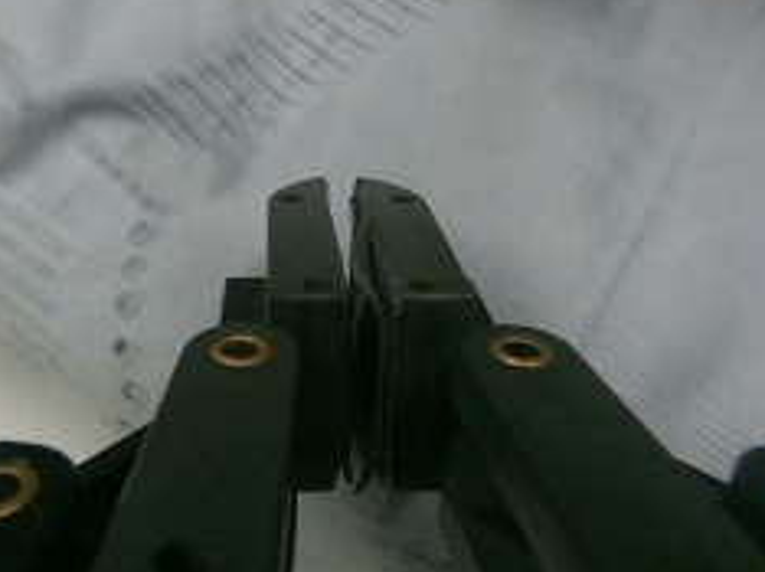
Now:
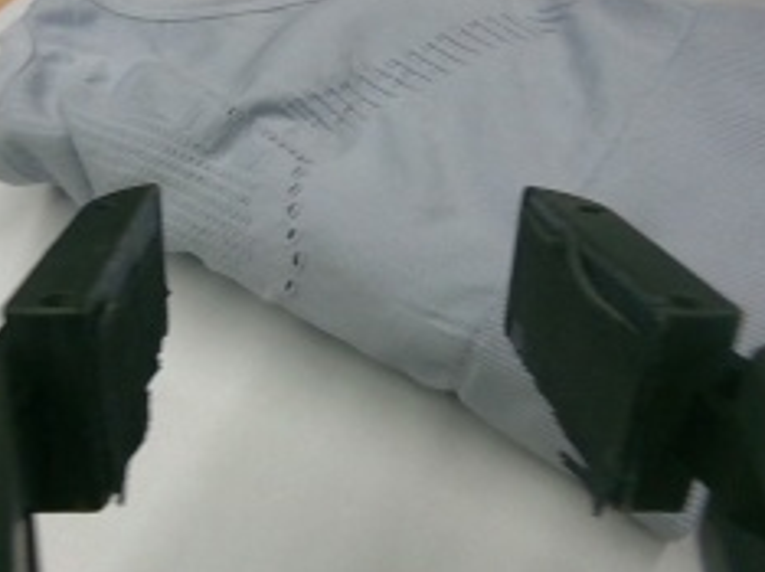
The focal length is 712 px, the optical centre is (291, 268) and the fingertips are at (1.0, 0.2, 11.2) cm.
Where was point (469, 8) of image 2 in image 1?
out of view
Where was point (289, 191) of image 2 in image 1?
[122, 269]
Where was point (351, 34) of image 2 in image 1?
out of view
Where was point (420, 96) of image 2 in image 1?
[352, 81]
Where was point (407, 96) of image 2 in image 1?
[331, 81]
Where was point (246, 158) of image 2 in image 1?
[54, 193]
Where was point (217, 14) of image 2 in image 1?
out of view
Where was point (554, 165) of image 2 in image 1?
[573, 211]
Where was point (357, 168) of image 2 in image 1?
[242, 223]
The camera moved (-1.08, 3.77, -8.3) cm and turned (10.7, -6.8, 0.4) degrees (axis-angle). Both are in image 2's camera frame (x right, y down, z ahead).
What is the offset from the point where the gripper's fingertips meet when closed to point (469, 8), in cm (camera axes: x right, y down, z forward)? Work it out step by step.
Same point in image 1: out of view, so can't triangulate
Depth by eye ≈ 24.3 cm
Right of the camera = (x - centre x) * depth / focal length = (469 - 291) * 24.3 / 712 = 6.1 cm
Down from the camera = (y - centre y) * depth / focal length = (8 - 268) * 24.3 / 712 = -8.9 cm
From the fingertips = (right, down, depth) - fingertips = (6.1, -8.9, 24.3) - (1.0, 0.2, 11.2) = (5.1, -9.1, 13.1) cm
Between the fingers? no
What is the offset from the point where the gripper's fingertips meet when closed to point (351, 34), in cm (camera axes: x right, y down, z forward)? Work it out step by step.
Same point in image 1: out of view, so can't triangulate
Depth by eye ≈ 23.2 cm
Right of the camera = (x - centre x) * depth / focal length = (351 - 291) * 23.2 / 712 = 2.0 cm
Down from the camera = (y - centre y) * depth / focal length = (34 - 268) * 23.2 / 712 = -7.6 cm
From the fingertips = (right, down, depth) - fingertips = (2.0, -7.6, 23.2) - (1.0, 0.2, 11.2) = (1.0, -7.8, 12.0) cm
Between the fingers? no
